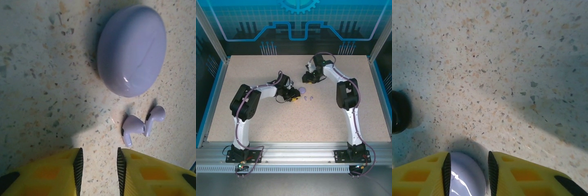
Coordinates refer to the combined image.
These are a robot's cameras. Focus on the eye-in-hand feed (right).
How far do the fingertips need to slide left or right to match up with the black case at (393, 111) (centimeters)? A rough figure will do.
8 cm to the left.
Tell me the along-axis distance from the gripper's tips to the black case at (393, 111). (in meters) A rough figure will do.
0.07 m or so.
